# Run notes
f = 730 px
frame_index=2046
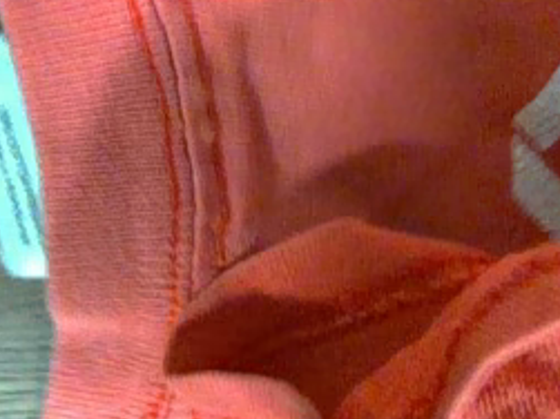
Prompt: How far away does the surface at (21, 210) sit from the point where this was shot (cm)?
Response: 10.9 cm

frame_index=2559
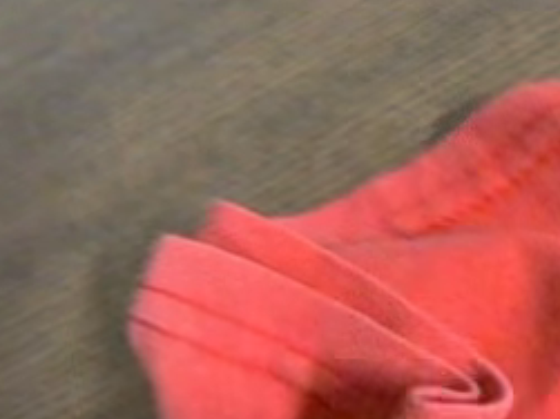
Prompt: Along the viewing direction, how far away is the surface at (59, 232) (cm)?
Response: 16.1 cm

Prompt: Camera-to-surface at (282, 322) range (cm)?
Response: 11.3 cm

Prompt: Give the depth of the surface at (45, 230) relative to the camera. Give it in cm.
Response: 16.3 cm

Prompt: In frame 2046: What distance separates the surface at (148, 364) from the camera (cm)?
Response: 11.1 cm

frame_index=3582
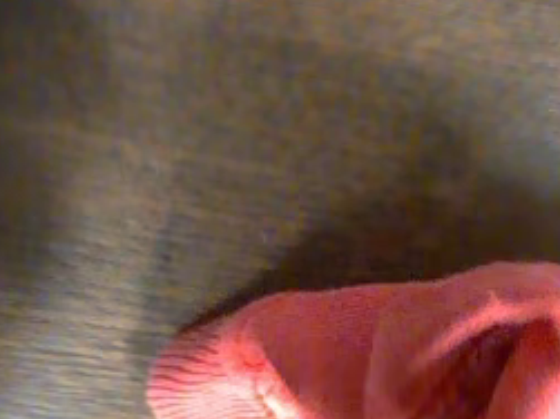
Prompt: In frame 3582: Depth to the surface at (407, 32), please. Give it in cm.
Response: 11.4 cm

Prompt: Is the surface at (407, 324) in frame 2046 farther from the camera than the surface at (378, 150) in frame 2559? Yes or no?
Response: no

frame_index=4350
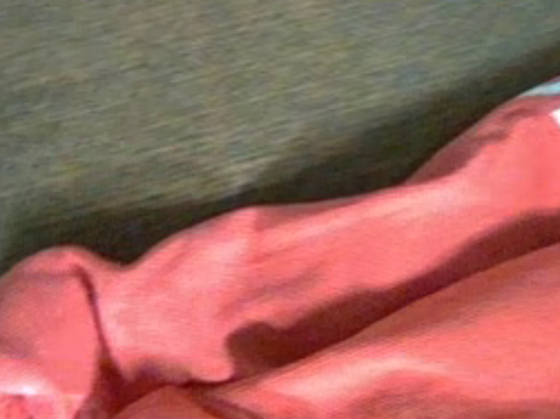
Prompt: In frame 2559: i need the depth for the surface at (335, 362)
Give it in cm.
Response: 10.9 cm

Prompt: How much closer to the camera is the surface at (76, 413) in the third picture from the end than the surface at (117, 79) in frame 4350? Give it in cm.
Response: 2.3 cm

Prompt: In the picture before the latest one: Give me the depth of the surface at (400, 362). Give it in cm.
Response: 10.2 cm

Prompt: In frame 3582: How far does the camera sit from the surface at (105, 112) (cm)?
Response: 11.7 cm

